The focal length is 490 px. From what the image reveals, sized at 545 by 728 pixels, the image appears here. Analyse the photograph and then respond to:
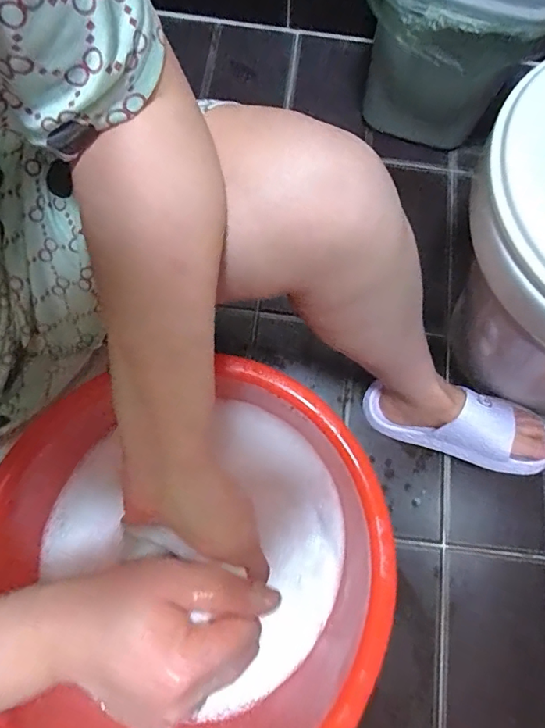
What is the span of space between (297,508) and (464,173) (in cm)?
64.2

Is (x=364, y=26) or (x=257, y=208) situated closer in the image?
(x=257, y=208)

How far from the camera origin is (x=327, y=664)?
20.06 inches

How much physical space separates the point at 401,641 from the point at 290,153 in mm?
655

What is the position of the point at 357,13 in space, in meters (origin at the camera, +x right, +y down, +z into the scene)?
(0.157, -0.639, 0.826)

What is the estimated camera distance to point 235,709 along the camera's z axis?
506 mm

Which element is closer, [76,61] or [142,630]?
[76,61]

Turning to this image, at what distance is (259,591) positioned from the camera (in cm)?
29.3

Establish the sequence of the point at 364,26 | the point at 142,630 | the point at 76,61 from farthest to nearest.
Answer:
the point at 364,26 → the point at 142,630 → the point at 76,61

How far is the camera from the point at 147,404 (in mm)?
294

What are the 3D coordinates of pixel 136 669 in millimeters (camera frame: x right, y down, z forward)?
(-67, 152, 269)

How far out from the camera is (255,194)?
31.4cm

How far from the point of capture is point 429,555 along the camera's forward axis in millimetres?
701

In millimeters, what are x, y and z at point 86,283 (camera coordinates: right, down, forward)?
(-148, -66, 398)

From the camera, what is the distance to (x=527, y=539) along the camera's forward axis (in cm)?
72.5

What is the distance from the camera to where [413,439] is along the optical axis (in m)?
0.69

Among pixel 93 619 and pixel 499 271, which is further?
pixel 499 271

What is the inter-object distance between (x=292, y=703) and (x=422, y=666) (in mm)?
265

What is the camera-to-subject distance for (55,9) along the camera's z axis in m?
0.21

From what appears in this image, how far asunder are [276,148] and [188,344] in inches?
5.91

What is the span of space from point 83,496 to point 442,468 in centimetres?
47.9

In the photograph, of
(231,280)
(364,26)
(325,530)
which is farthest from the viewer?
(364,26)

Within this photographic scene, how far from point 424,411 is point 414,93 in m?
0.59
